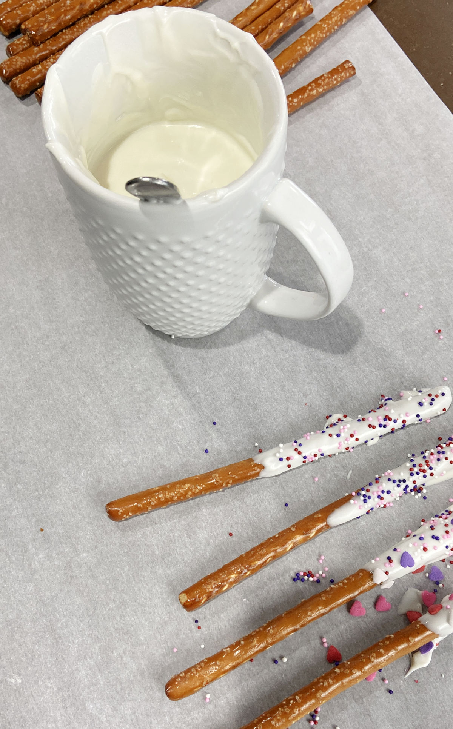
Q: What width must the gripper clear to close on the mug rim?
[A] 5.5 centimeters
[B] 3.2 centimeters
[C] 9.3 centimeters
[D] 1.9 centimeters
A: [C] 9.3 centimeters
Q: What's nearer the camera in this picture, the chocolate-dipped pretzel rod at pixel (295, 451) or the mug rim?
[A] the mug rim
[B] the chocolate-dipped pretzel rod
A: [A] the mug rim
